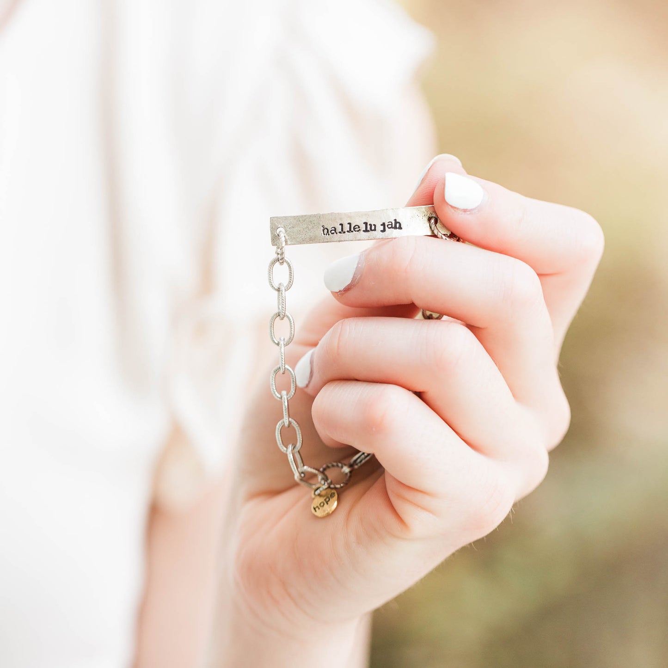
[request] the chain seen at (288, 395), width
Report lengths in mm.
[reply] It's about 6 millimeters across.
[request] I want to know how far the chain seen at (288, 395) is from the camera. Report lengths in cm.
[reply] Around 22.4 centimeters.
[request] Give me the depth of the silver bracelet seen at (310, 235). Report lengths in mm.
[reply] Somewhere near 195 millimeters.
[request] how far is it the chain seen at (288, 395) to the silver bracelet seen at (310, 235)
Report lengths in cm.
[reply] I get 4.7 centimeters.
